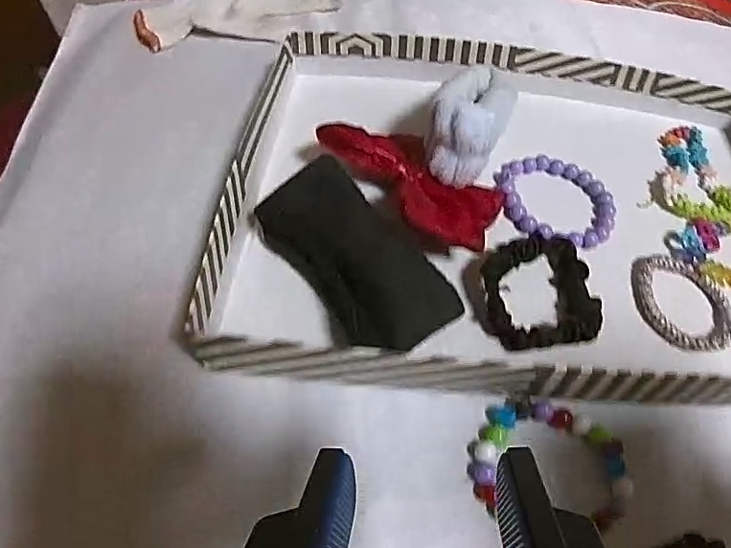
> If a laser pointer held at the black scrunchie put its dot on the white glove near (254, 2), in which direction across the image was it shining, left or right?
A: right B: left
B: left
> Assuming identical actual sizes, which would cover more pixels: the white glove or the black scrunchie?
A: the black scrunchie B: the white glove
A: the black scrunchie
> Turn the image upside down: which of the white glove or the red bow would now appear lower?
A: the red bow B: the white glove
B: the white glove
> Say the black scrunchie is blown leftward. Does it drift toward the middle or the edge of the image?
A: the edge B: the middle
B: the middle
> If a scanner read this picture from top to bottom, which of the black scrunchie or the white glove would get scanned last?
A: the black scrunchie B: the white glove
A: the black scrunchie
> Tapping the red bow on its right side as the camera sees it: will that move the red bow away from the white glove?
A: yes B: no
B: no
